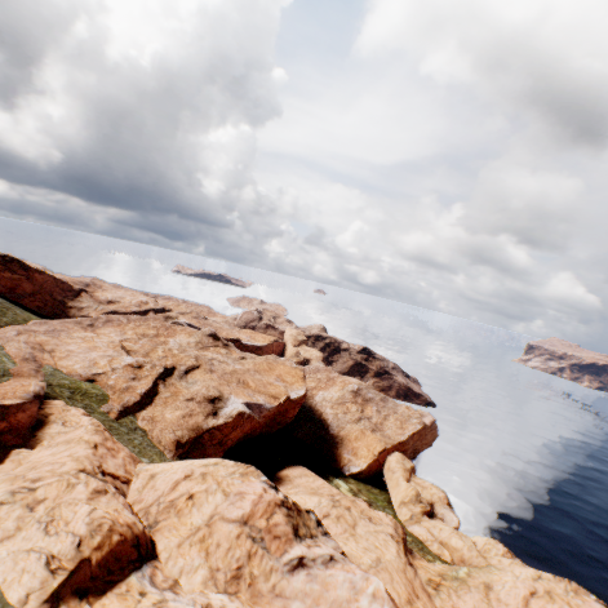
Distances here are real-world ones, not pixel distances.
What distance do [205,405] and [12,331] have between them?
24712 millimetres

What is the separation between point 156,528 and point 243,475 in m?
6.36

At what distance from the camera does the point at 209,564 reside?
20211 millimetres

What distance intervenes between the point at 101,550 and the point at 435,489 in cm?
4498

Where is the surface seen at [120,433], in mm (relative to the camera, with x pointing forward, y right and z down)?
(34617, -16494, 11751)

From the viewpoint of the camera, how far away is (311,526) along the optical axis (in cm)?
2520

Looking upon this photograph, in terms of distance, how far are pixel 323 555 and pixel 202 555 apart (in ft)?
22.4

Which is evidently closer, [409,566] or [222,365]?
[409,566]

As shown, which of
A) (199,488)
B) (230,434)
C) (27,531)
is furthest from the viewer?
(230,434)

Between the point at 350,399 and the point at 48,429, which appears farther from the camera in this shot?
the point at 350,399

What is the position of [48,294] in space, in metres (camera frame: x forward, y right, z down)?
(66.26, -43.27, -1.20)

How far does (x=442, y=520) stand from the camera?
47.8m

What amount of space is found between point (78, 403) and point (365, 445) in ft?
126

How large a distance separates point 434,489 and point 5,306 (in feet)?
205

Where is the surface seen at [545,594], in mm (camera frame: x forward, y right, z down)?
(28993, 16930, 20697)

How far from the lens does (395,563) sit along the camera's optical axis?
3001 centimetres

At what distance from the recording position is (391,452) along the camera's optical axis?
57.3m

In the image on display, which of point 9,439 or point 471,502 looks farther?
point 471,502

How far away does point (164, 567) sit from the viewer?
770 inches

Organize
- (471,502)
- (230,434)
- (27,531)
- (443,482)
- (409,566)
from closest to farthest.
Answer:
(27,531) → (409,566) → (230,434) → (471,502) → (443,482)

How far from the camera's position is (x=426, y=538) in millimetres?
43238

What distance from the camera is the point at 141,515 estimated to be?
2243 cm

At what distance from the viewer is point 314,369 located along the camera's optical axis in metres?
79.4
